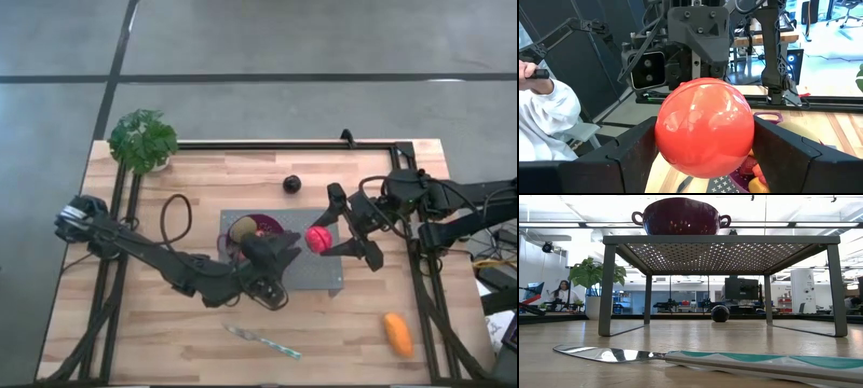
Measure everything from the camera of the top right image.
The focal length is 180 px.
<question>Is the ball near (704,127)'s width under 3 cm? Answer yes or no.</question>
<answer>no</answer>
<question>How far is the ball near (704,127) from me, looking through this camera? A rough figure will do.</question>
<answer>8 cm or so.</answer>
